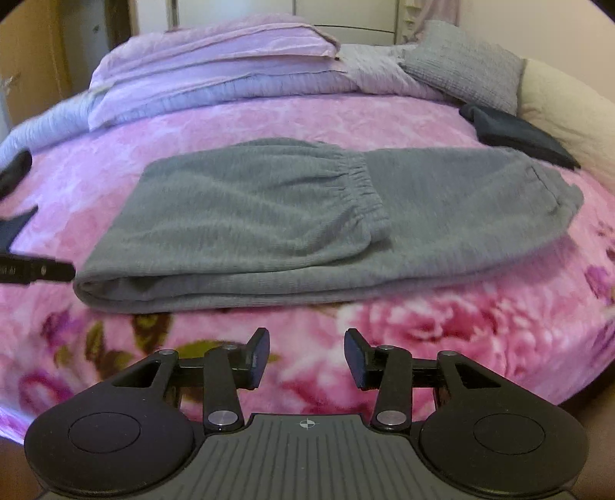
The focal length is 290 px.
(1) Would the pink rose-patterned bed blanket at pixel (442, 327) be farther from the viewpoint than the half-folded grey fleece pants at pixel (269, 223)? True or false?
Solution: False
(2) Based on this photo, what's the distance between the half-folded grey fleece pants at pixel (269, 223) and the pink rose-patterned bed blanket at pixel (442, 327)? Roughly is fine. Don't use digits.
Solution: Eighteen centimetres
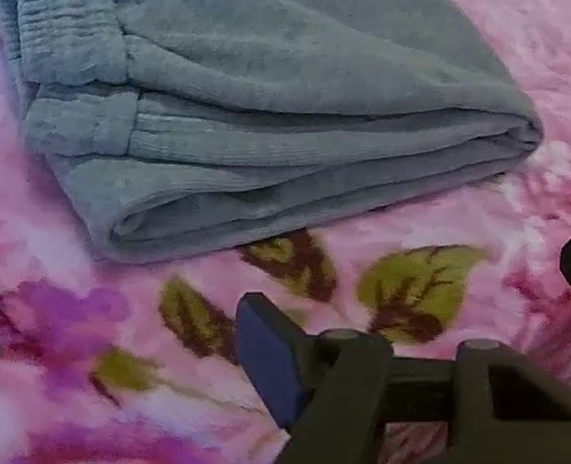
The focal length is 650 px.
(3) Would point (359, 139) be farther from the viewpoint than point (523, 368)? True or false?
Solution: True
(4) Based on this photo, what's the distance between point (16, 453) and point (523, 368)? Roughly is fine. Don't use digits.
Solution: Twenty centimetres
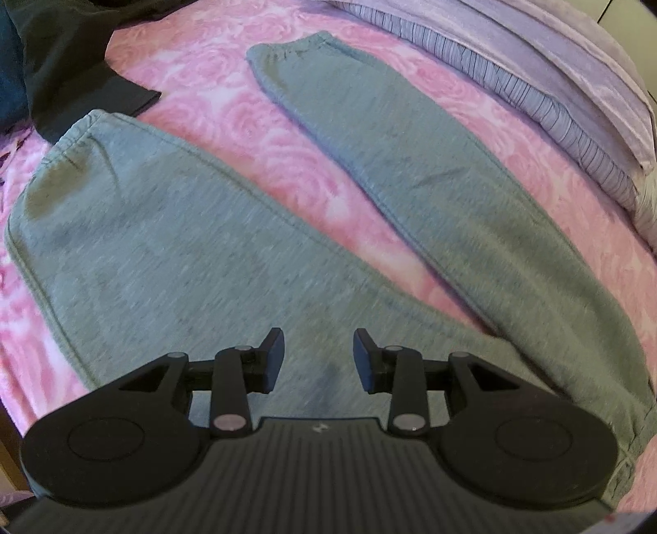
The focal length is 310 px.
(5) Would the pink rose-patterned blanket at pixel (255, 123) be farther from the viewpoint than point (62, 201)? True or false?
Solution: True
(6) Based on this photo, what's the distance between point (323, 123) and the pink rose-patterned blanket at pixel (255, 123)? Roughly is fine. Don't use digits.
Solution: Eight centimetres
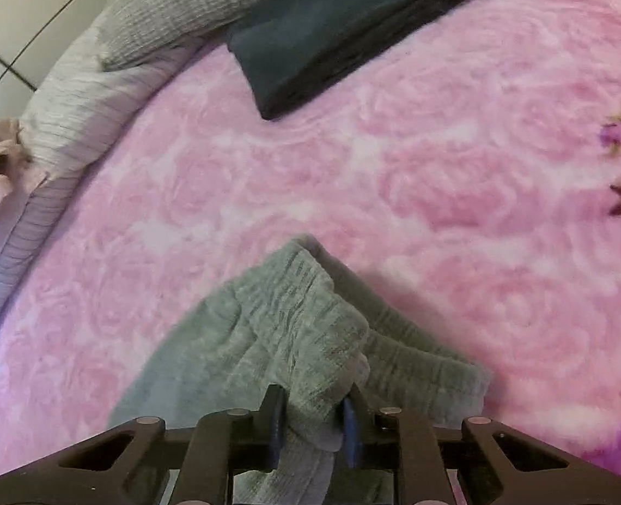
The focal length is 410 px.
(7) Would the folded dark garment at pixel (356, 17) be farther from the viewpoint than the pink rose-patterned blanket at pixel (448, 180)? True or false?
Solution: True
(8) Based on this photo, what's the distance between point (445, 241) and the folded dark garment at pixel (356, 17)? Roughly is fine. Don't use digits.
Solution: Thirty-one centimetres
